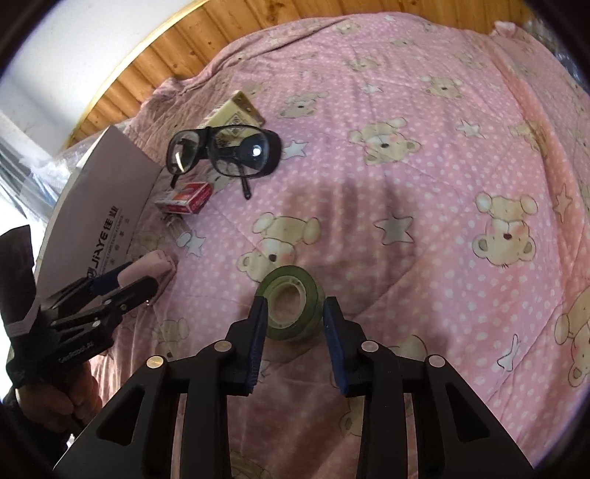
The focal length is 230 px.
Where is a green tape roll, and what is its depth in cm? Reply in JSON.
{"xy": [306, 323], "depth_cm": 12.2}
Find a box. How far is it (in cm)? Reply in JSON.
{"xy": [191, 198], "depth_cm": 20.5}
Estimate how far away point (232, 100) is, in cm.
20.8
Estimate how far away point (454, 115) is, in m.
0.152
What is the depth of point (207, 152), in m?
0.207
